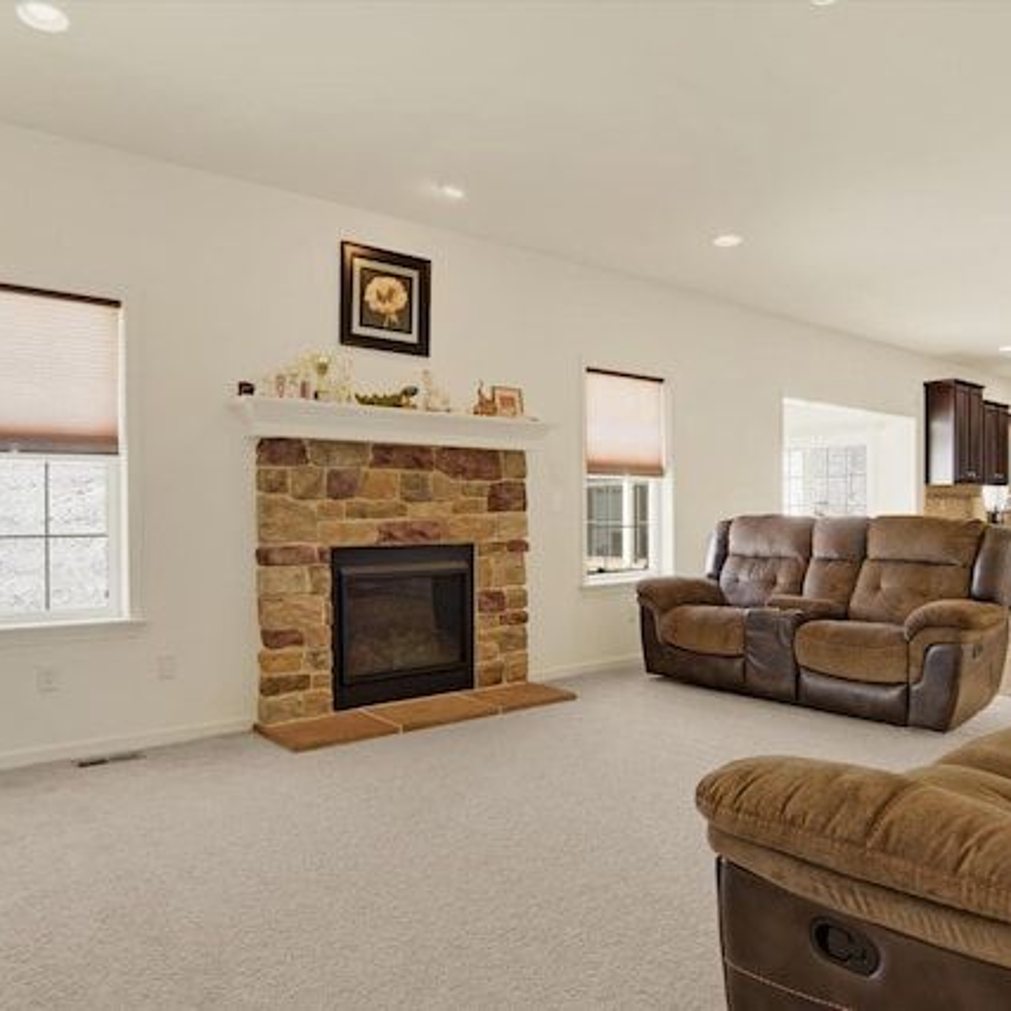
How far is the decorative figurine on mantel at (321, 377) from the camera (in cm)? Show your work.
Edges: (321, 353), (321, 401)
Real span ≈ 24.7 cm
Span in pixels = 401 - 353 = 48 px
Focal length ≈ 840 px
Depth = focal length · real span / span in pixels = 840 · 24.7 / 48 = 432.2 cm
